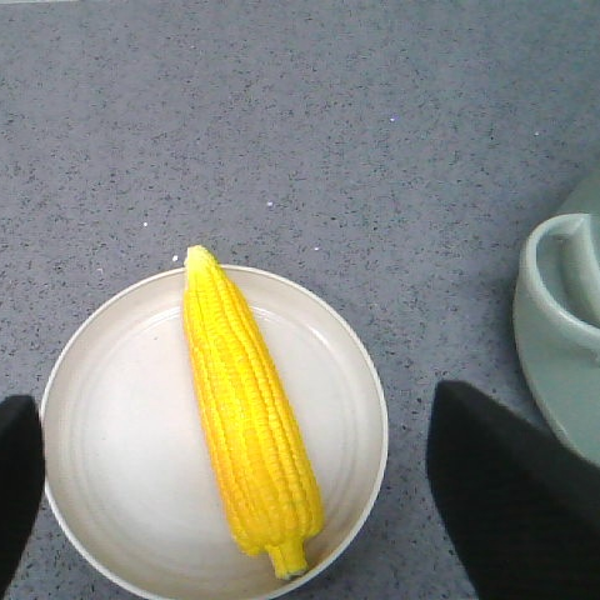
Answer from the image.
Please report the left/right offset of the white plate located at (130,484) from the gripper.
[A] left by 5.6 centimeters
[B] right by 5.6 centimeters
[A] left by 5.6 centimeters

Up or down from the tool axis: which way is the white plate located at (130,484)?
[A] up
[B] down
[B] down

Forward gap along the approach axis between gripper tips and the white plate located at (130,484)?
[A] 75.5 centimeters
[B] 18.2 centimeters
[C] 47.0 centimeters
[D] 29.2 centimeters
[B] 18.2 centimeters

